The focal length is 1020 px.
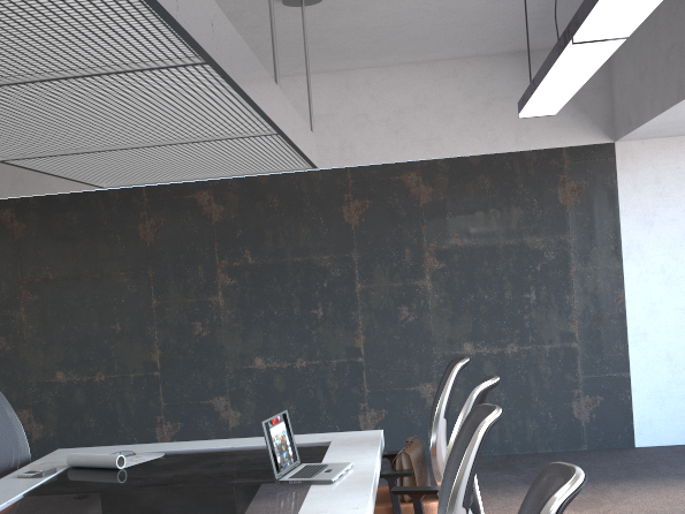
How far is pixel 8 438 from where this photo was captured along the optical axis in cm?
563

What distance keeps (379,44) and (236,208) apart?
194 cm

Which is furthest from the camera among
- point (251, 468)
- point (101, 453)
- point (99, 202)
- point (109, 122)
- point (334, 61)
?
point (99, 202)

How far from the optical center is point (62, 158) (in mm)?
4986

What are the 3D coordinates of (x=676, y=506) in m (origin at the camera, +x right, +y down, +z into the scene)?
(2.12, 1.59, 6.53)

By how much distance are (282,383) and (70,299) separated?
2029mm

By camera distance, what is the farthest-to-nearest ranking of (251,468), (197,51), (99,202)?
1. (99,202)
2. (251,468)
3. (197,51)

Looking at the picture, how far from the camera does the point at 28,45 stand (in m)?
2.71

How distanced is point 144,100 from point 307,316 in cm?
527

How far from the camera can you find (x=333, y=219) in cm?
879

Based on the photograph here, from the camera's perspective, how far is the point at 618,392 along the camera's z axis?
861 centimetres

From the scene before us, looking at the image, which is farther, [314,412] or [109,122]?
[314,412]

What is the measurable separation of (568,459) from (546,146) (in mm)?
2578

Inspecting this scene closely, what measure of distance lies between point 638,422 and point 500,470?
54.9 inches

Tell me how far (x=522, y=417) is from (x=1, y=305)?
4668 mm

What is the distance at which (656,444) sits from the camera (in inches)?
338

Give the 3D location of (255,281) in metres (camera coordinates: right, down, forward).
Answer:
(-0.76, 0.22, 8.83)

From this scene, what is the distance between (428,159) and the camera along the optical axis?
8.74m

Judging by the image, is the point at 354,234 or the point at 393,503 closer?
the point at 393,503

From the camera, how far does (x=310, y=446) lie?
5339 mm

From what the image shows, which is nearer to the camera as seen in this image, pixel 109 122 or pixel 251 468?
pixel 109 122

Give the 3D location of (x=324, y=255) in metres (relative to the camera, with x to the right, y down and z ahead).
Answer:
(-0.16, -0.01, 8.79)

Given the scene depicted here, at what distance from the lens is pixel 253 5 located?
645 cm
